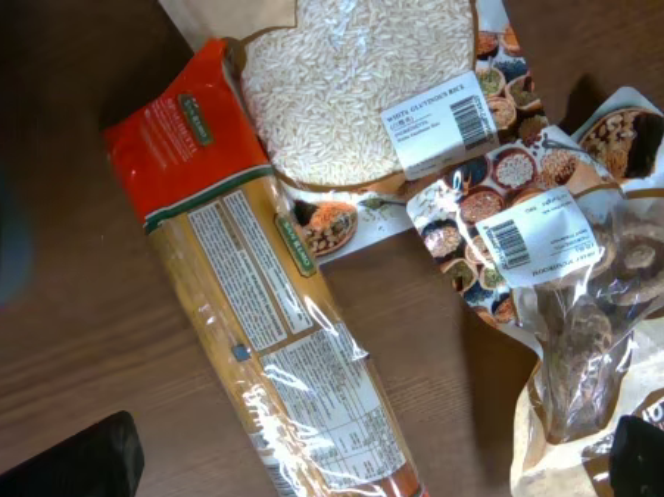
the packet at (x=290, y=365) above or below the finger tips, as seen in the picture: above
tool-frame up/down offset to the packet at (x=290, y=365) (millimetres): 73 down
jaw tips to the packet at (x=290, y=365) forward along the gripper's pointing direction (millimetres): 121
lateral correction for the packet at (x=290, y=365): left
